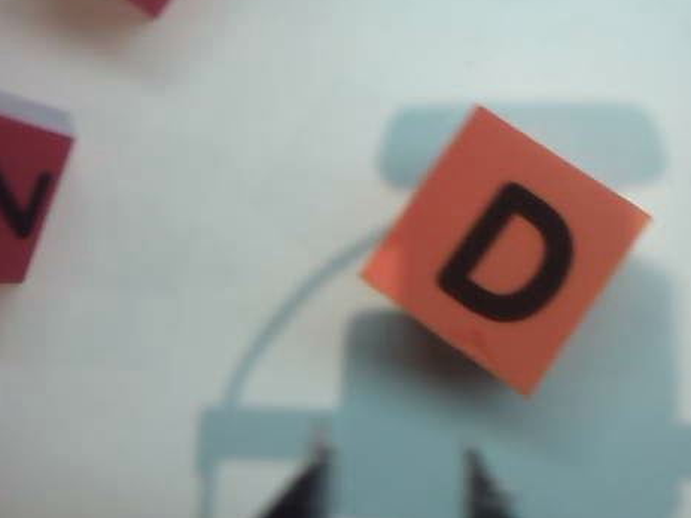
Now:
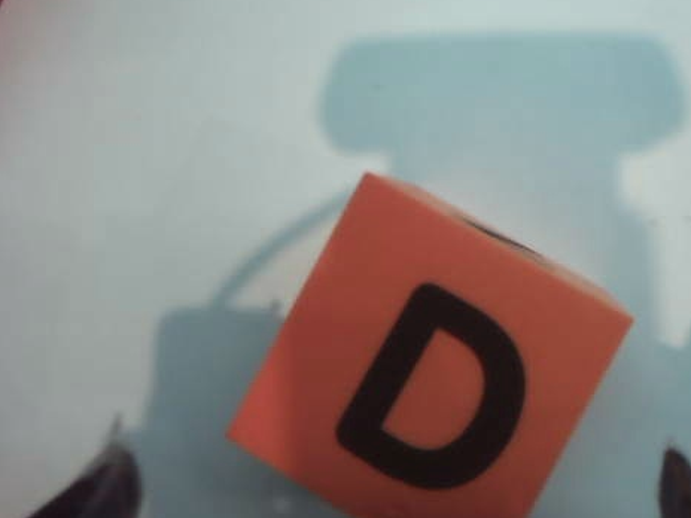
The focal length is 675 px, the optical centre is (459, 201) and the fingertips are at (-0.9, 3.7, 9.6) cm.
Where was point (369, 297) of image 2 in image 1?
[469, 188]
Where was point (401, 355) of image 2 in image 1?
[487, 229]
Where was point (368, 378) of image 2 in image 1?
[462, 243]
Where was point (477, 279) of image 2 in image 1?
[546, 181]
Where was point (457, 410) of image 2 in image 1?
[523, 269]
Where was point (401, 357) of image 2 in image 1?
[487, 231]
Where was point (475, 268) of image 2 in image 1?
[546, 173]
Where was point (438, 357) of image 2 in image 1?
[513, 232]
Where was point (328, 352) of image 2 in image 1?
[436, 223]
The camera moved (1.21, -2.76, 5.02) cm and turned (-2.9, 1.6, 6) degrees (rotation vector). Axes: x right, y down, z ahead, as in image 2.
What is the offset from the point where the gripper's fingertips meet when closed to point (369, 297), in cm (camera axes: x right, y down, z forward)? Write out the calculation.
In image 1: (469, 188)
Lens distortion: small
With the camera's turn undone = (469, 188) rotated by (2.9, -1.6, -6) degrees = (447, 154)
Shift in y = 154 - 297 = -143 px
Pixels from centre = 154 - 201 = -47 px
Depth = (focal length * move down - pixels from centre * move ahead) / shift = (675 * (-2.76) - (-47) * 5.02) / (-143) = (-1863 - (-235.94)) / (-143) = -1627.06 / (-143) = 11.4 cm
Right of the camera = (x - centre x) * depth / focal length = (369 - 459) * 11.4 / 675 = -1.5 cm
Down from the camera = (y - centre y) * depth / focal length = (297 - 201) * 11.4 / 675 = 1.6 cm
Offset = (right, down, depth) - fingertips = (-1.5, 1.6, 11.4) - (-0.9, 3.7, 9.6) = (-0.6, -2.1, 1.8) cm
Would closing now pinch that exact spot? no
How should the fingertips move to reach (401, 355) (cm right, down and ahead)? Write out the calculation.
In image 1: (487, 229)
Lens distortion: small
With the camera's turn undone = (487, 229) rotated by (2.9, -1.6, -6) degrees = (469, 193)
Shift in y = 193 - 355 = -162 px
Pixels from centre = 193 - 201 = -8 px
Depth = (focal length * move down - pixels from centre * move ahead) / shift = (675 * (-2.76) - (-8) * 5.02) / (-162) = (-1863 - (-40.16)) / (-162) = -1822.84 / (-162) = 11.3 cm
Right of the camera = (x - centre x) * depth / focal length = (401 - 459) * 11.3 / 675 = -1.0 cm
Down from the camera = (y - centre y) * depth / focal length = (355 - 201) * 11.3 / 675 = 2.6 cm
Offset = (right, down, depth) - fingertips = (-1.0, 2.6, 11.3) - (-0.9, 3.7, 9.6) = (-0.1, -1.1, 1.7) cm
Would closing now pinch that exact spot? no
